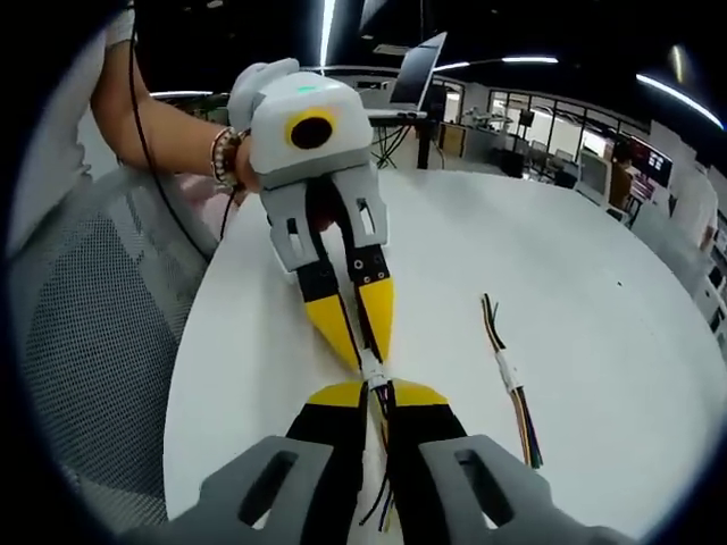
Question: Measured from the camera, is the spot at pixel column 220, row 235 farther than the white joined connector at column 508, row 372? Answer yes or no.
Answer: yes

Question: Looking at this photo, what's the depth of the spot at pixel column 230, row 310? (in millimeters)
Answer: about 198 mm

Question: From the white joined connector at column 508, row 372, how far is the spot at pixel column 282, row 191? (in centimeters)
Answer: about 21.3 cm

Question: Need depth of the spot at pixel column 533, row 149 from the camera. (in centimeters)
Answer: about 372.7 cm

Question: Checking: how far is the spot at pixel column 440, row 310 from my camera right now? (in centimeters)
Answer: about 20.8 cm

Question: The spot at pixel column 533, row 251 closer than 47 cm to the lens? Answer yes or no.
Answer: yes

